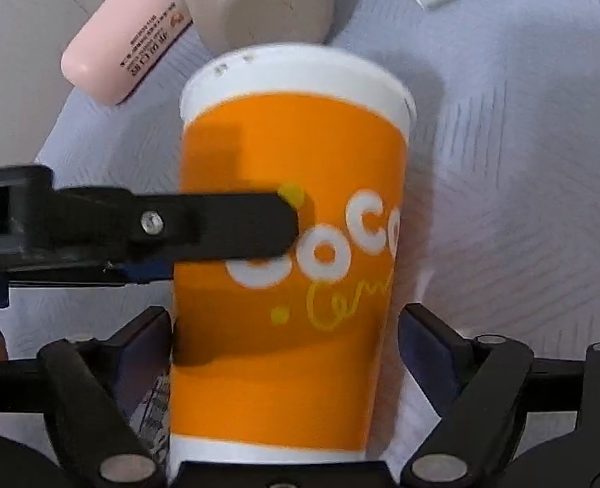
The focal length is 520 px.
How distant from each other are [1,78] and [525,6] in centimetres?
132.1

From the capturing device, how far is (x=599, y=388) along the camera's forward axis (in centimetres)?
7.4

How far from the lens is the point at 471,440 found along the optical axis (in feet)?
0.215

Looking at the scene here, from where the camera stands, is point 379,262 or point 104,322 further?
point 104,322

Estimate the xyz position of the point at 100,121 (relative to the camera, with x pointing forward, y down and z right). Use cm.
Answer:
(37.3, -9.1, -15.1)

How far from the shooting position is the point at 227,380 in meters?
0.141

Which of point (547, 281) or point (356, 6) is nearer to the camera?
point (547, 281)

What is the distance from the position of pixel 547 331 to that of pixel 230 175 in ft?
0.359

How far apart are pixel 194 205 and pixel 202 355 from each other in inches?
1.70

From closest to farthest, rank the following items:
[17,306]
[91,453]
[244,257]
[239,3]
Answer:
[91,453] → [244,257] → [239,3] → [17,306]

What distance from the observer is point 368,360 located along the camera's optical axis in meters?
0.154

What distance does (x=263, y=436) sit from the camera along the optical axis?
0.454 ft

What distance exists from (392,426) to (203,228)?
3.66 inches

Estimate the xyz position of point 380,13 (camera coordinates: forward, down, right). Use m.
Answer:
(0.264, -0.124, 0.045)

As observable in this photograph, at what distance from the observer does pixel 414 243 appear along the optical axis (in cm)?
19.3

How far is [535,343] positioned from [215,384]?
0.322 feet

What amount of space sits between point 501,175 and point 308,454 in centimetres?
12.1

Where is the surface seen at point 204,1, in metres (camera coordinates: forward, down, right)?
(0.247, -0.124, -0.049)

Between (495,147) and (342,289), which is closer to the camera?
(342,289)

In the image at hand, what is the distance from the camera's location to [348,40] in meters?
0.267

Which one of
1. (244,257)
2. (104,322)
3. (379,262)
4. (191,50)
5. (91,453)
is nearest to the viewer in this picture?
(91,453)

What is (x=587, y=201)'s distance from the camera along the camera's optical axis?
0.164 meters

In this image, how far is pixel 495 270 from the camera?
17.2 cm
